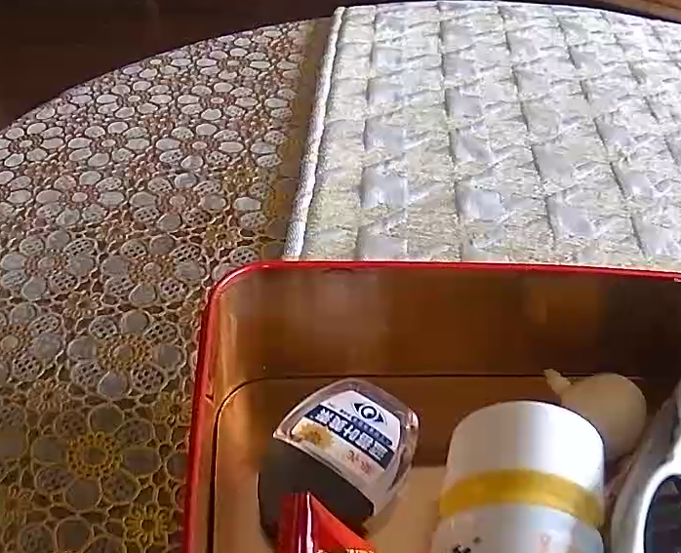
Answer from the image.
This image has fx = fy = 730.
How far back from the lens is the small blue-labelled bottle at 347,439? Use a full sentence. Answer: The small blue-labelled bottle at 347,439 has a depth from the camera of 20.3 centimeters.
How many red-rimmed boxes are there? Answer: Just one.
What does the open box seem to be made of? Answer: It seems to be made of metal.
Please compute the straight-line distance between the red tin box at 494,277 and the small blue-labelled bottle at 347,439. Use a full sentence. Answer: The distance separating the red tin box at 494,277 and the small blue-labelled bottle at 347,439 is roughly 6.3 centimeters.
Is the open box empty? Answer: No, it isn't.
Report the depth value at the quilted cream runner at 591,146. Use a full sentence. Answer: The quilted cream runner at 591,146 sits 38.1 centimeters from the camera.
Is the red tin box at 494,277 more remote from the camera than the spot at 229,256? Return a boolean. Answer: false
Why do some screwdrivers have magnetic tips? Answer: A magnetic tip holds steel screws in place while you position and drive them.
